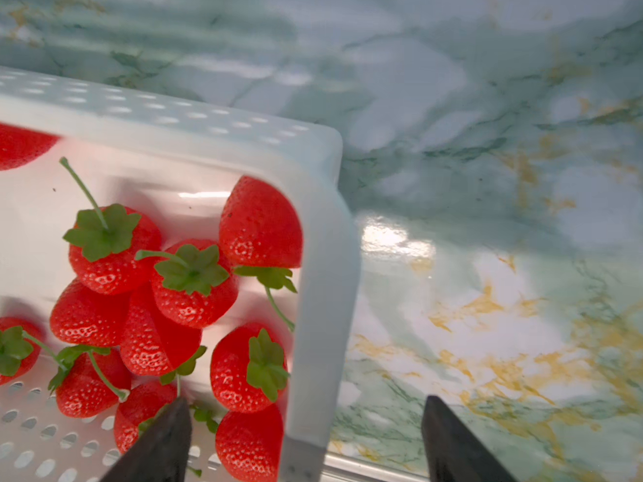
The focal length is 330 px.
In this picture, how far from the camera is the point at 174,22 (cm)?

12.4

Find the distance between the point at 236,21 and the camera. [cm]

12.1

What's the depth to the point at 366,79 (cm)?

12.4

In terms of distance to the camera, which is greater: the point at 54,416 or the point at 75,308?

point at 54,416

